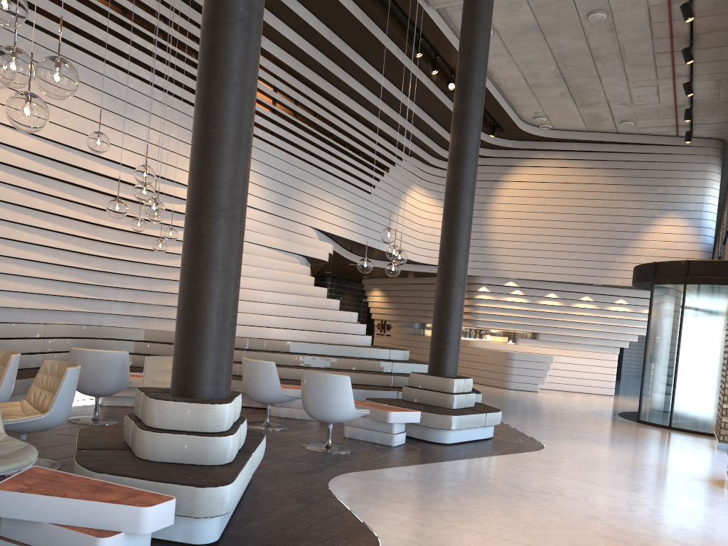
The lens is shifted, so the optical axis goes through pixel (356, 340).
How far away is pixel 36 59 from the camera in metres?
6.36

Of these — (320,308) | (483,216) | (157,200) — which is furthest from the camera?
(483,216)

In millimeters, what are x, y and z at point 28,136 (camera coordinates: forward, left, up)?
(6384, 3347, 2085)

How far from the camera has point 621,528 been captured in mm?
4379

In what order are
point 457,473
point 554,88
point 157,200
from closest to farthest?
point 157,200, point 457,473, point 554,88

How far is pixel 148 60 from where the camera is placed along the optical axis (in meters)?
7.60

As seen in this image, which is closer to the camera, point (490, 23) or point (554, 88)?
point (490, 23)

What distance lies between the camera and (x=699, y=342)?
1001 centimetres

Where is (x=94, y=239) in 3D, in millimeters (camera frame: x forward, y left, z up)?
(7776, 3257, 1251)

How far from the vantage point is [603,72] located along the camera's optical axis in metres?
11.2

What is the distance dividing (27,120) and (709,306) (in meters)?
10.1

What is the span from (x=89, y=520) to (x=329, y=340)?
702 centimetres

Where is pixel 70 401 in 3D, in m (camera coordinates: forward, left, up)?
(4.56, 2.08, -0.44)

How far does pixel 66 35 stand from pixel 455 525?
6.30 m

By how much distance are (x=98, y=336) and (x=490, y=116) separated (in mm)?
9740

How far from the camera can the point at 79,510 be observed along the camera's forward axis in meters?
2.78

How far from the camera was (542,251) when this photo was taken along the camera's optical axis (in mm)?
15048

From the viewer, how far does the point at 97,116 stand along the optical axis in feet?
23.1

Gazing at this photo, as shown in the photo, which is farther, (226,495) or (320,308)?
(320,308)

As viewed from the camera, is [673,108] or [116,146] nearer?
[116,146]

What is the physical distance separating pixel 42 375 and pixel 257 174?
5622mm

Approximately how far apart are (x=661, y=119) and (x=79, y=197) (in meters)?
11.7

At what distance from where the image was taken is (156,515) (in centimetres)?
281
